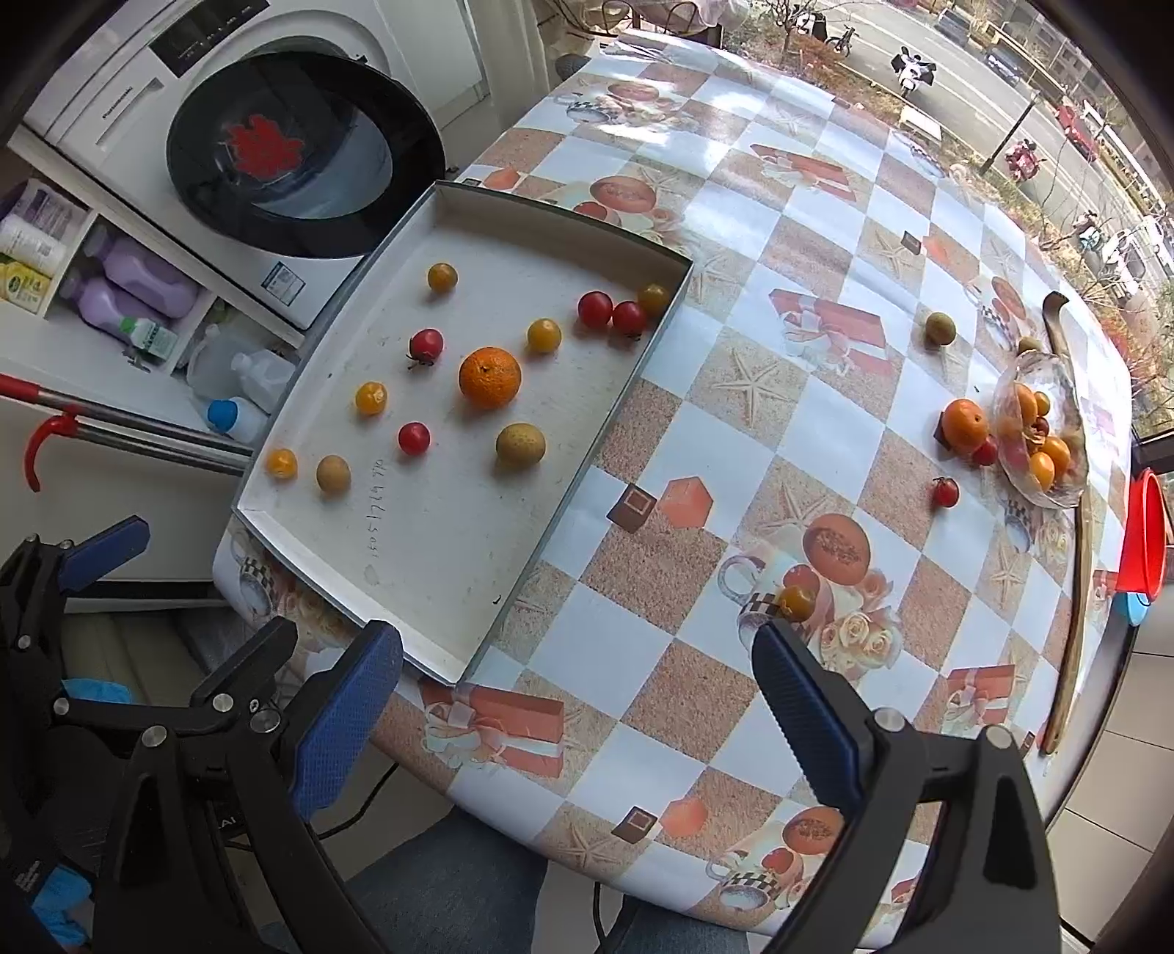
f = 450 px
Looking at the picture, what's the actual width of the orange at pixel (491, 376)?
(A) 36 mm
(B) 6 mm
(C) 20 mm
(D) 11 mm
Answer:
(A) 36 mm
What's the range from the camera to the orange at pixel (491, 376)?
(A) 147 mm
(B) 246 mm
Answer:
(B) 246 mm
